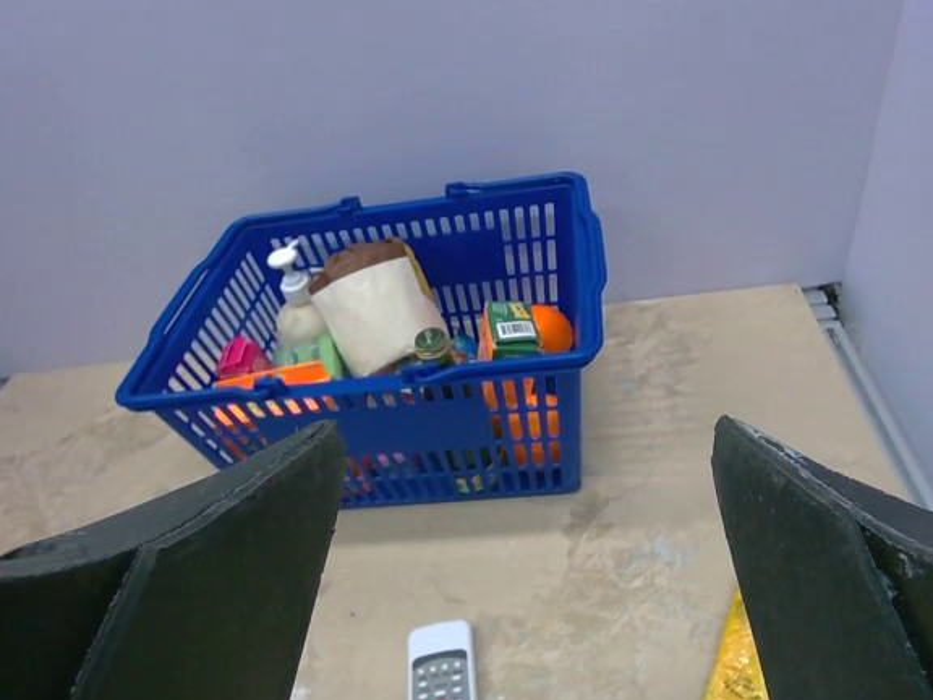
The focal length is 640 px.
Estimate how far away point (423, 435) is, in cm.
54.3
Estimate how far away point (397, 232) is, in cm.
69.9
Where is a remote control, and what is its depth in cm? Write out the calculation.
Position in the image: (444, 699)
Edges: (410, 678), (475, 678)
Size in the image = 475 - 410 = 65 px
True size ≈ 5.2 cm
Distance = focal length × true size / size in the image = 640 × 5.2 / 65 = 51.2 cm
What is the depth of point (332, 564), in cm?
60.2
